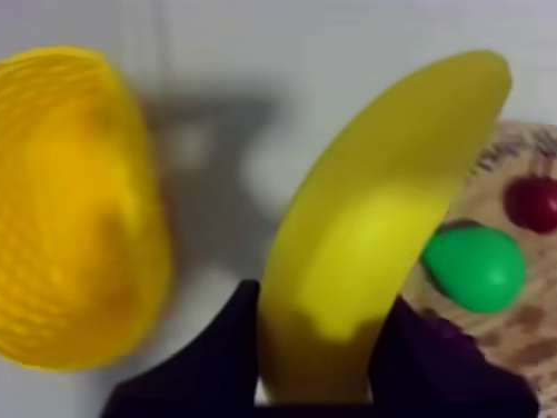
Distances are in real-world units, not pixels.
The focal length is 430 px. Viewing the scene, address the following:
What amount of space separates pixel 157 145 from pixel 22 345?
0.694 feet

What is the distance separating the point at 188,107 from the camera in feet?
1.211

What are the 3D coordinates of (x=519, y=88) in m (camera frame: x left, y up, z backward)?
(-0.226, 0.115, -0.349)

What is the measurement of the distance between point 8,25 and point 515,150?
544 mm

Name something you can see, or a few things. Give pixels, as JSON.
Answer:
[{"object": "banana", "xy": [378, 212]}]

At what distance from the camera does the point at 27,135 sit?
1.126 ft

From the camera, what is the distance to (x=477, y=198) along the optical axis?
348 mm

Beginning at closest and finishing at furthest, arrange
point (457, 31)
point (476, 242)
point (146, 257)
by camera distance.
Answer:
point (146, 257) < point (476, 242) < point (457, 31)

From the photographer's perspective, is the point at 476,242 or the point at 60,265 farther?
the point at 60,265

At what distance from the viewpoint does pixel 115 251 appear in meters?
0.357

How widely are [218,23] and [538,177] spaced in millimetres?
325

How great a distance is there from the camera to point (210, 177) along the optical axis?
0.369m

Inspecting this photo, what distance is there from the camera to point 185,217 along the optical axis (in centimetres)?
37.1

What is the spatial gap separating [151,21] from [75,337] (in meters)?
0.293

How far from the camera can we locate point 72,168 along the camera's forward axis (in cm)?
36.0

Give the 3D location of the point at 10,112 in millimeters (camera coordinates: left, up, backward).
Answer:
(227, 81, -305)

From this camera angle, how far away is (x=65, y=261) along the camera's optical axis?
36.0cm

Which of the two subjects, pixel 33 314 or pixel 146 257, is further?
pixel 33 314
